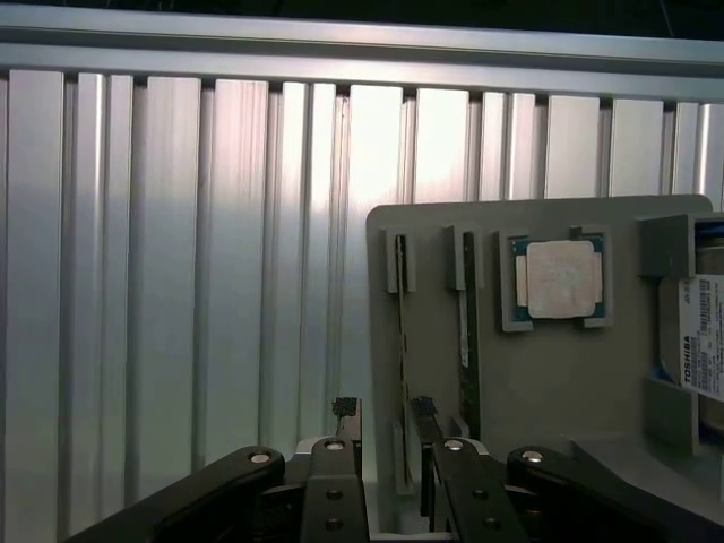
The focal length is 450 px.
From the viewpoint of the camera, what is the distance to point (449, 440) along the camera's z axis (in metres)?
0.11

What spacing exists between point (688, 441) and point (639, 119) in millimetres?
187

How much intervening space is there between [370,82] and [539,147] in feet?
0.36

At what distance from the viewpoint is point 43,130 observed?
26.1 centimetres

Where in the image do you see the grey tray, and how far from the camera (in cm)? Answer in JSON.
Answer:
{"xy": [544, 385], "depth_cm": 26.3}

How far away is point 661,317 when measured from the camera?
254 millimetres

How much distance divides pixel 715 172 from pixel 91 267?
15.11 inches

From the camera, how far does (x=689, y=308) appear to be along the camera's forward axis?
0.763ft

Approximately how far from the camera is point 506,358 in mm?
261

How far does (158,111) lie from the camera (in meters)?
0.26

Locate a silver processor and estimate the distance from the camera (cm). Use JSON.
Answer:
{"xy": [560, 279], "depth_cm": 24.8}

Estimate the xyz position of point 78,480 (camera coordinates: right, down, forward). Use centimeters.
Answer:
(-17.0, 12.2, 26.5)

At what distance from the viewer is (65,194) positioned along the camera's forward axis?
26.4 centimetres

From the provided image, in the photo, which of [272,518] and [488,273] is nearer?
[272,518]

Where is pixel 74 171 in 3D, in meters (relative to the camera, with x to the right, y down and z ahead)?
(-0.171, -0.063, 0.263)

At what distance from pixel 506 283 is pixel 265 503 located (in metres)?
0.19

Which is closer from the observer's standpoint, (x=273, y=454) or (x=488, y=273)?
(x=273, y=454)

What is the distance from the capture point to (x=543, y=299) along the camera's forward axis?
0.814ft

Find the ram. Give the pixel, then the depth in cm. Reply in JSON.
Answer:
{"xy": [402, 339], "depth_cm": 25.6}
